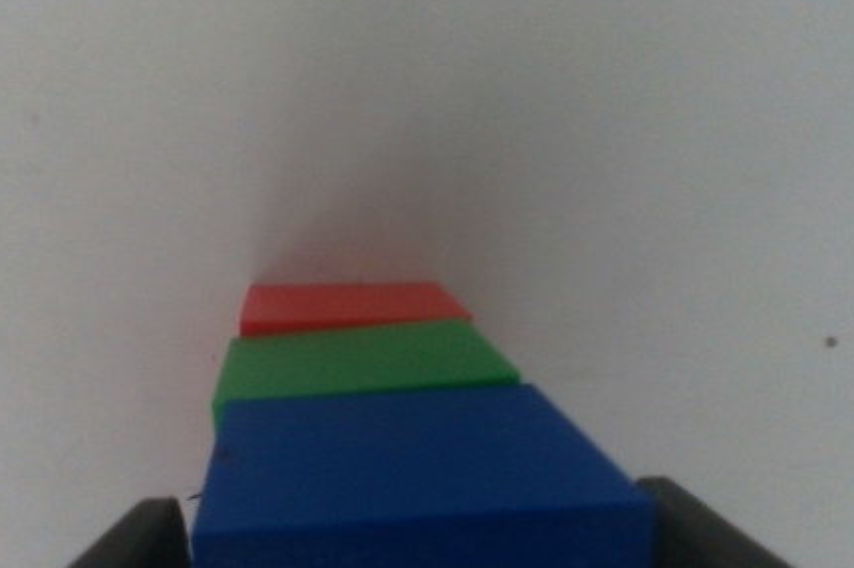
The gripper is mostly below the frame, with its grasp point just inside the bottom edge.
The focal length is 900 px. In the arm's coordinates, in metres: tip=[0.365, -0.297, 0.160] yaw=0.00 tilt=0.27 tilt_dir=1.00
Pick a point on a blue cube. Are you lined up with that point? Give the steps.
Blue cube: at (420, 555)
Going straight down, the gripper lands at: (427, 548)
Offset right in the picture ~ -0.002 m
Offset up in the picture ~ 0.002 m
Picture right, in the arm's axes = (cos(yaw), sin(yaw)) = (cos(0.00), sin(0.00)) = (1.000, 0.000)
Picture up, in the arm's axes = (-sin(yaw), cos(yaw)) = (0.000, 1.000)
Move = offset right * picture right + offset up * picture up = -0.002 * (1.000, 0.000) + 0.002 * (0.000, 1.000) = (-0.002, 0.002) m
Goal = tip + move = (0.365, -0.297) + (-0.002, 0.002) = (0.363, -0.295) m
Distance to move = sqrt((-0.002)**2 + 0.002**2) = 0.003 m
Lined up (within 0.02 m)? 0.003 < 0.02, so yes
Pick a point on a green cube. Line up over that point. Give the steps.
Green cube: at (348, 364)
Going straight down, the gripper lands at: (427, 548)
Offset right in the picture ~ -0.003 m
Offset up in the picture ~ 0.013 m
Picture right, in the arm's axes = (cos(yaw), sin(yaw)) = (cos(0.00), sin(0.00)) = (1.000, 0.000)
Picture up, in the arm's axes = (-sin(yaw), cos(yaw)) = (0.000, 1.000)
Move = offset right * picture right + offset up * picture up = -0.003 * (1.000, 0.000) + 0.013 * (0.000, 1.000) = (-0.003, 0.013) m
Goal = tip + move = (0.365, -0.297) + (-0.003, 0.013) = (0.362, -0.284) m
Distance to move = sqrt((-0.003)**2 + 0.013**2) = 0.013 m
Lined up before moving (within 0.02 m)? 0.013 < 0.02, so yes
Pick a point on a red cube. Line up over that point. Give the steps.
Red cube: at (348, 302)
Going straight down, the gripper lands at: (427, 548)
Offset right in the picture ~ 0.001 m
Offset up in the picture ~ 0.020 m
Picture right, in the arm's axes = (cos(yaw), sin(yaw)) = (cos(0.00), sin(0.00)) = (1.000, 0.000)
Picture up, in the arm's axes = (-sin(yaw), cos(yaw)) = (0.000, 1.000)
Move = offset right * picture right + offset up * picture up = 0.001 * (1.000, 0.000) + 0.020 * (0.000, 1.000) = (0.001, 0.020) m
Goal = tip + move = (0.365, -0.297) + (0.001, 0.020) = (0.366, -0.277) m
Distance to move = sqrt(0.001**2 + 0.020**2) = 0.02002 m
Lined up before moving (within 0.02 m)? 0.02002 >= 0.02, so no
